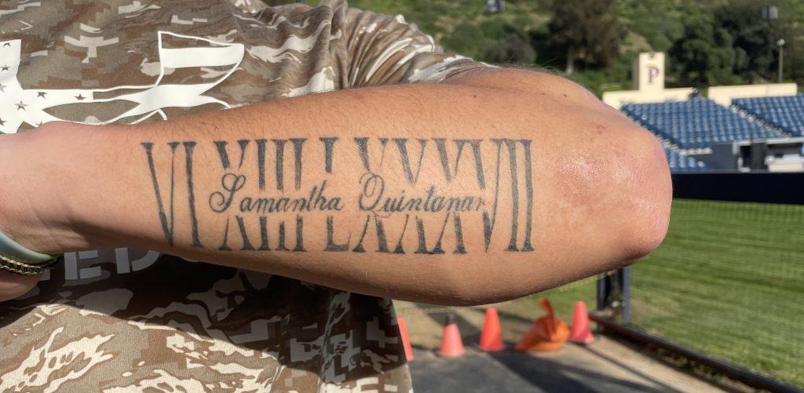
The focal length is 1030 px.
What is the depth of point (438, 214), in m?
0.491
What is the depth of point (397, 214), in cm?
49.0
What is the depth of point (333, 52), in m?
0.575
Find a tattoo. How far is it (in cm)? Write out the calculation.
Pixel: (349, 194)
Endpoints: (154, 191), (533, 198)
Span in pixels = √((533 − 154)² + (198 − 191)²) = 379 px
Actual span ≈ 18.0 cm
Depth = focal length × actual span / span in pixels = 1030 × 18.0 / 379 = 48.9 cm
